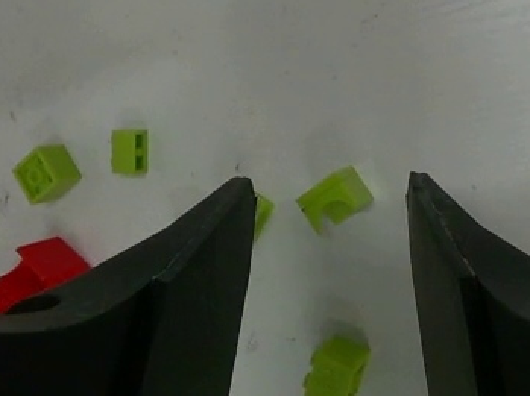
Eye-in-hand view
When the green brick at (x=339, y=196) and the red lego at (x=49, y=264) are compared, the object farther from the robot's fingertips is the red lego.
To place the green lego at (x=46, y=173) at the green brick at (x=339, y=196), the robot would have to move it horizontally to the right in the image.
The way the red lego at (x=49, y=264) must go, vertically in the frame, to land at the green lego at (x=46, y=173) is up.
